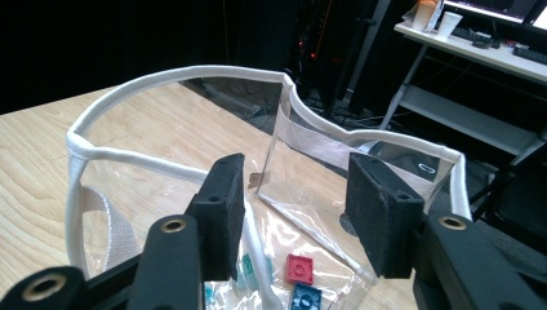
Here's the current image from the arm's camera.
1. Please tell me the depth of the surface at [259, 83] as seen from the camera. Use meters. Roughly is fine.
0.27
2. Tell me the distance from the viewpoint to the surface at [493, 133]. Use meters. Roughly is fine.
1.57
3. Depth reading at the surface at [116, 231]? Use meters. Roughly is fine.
0.17
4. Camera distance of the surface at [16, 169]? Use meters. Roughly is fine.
0.38
